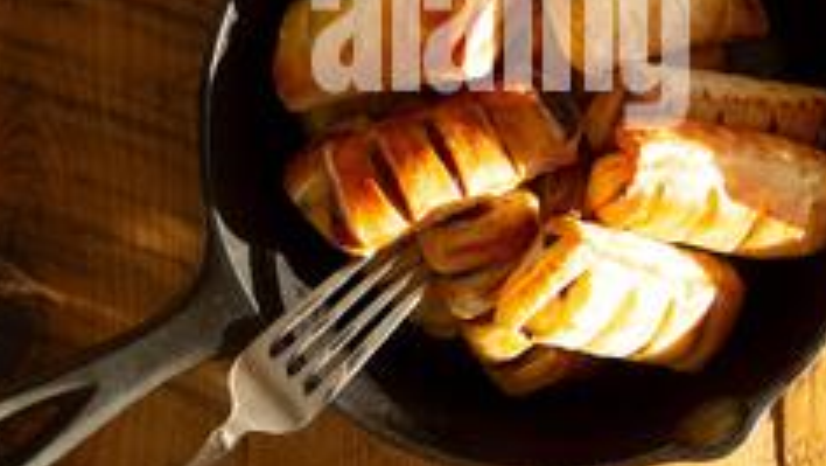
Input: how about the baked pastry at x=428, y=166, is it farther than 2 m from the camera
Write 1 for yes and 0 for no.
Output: 0
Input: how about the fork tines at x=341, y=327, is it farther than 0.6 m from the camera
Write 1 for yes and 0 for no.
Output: 1
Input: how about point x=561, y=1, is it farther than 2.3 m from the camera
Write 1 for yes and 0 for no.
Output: 0
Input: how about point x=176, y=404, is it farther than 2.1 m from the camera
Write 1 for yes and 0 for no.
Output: 0
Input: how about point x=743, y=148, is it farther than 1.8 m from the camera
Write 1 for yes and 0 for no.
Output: 0
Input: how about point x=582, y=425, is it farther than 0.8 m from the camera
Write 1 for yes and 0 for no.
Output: 1
